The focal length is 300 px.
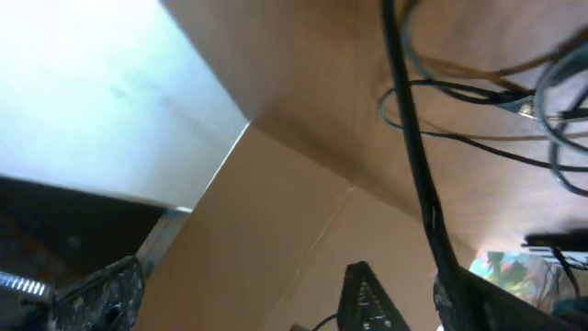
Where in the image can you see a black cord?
(414, 175)

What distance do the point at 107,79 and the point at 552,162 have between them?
25.19 inches

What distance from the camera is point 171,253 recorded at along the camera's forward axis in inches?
38.87

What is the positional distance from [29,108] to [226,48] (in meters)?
0.315

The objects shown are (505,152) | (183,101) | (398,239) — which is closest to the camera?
(505,152)

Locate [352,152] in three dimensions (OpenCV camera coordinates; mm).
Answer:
(136, -28, 669)

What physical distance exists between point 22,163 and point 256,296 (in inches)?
27.20

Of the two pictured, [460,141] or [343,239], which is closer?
[460,141]

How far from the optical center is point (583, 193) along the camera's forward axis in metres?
0.318

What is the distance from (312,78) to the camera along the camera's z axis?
45.2 cm

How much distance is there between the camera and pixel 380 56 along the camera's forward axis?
313mm

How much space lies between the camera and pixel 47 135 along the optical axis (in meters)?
0.475

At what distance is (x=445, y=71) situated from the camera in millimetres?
278

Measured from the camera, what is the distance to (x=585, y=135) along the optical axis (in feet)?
0.824

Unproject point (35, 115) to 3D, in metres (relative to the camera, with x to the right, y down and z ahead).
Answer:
(-0.384, -0.074, 0.443)

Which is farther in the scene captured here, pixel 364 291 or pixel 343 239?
pixel 343 239

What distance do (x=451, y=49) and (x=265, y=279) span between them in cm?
84.4

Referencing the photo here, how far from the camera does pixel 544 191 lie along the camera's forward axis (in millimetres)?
363
